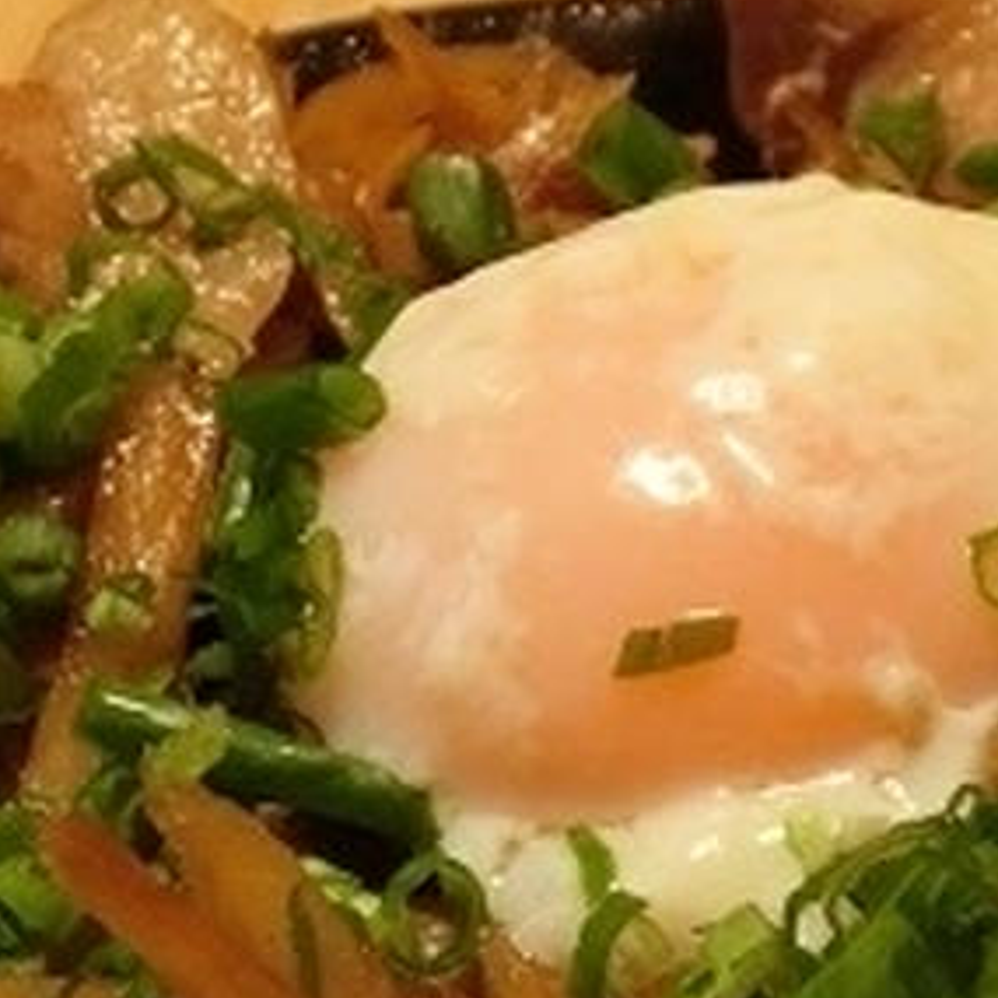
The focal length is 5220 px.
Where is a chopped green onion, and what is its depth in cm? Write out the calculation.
Pixel: (264, 765)
Edges: (82, 702), (432, 821)
Size in pixels = √((432 − 82)² + (821 − 702)²) = 370 px
True size ≈ 2.2 cm
Depth = focal length × true size ÷ size in pixels = 5220 × 2.2 ÷ 370 = 31.0 cm
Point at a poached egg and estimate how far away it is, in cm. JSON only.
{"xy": [740, 513], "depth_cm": 31.7}
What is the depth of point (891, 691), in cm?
31.3
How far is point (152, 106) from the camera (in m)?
0.35
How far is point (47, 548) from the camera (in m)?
0.32
